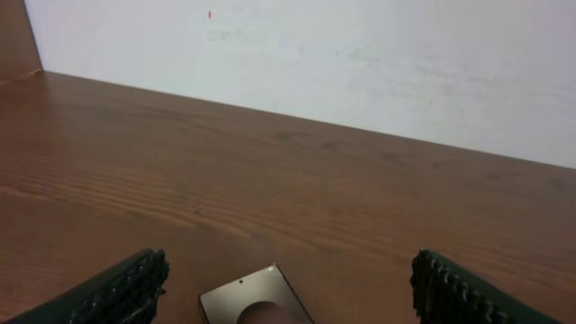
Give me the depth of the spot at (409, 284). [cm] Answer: 29.8 cm
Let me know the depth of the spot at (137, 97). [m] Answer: 0.567 m
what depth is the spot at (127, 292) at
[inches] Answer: 3.0 in
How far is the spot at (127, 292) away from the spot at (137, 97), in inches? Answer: 22.7 in
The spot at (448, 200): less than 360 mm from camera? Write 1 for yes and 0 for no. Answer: 0
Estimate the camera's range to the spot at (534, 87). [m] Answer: 0.560 m
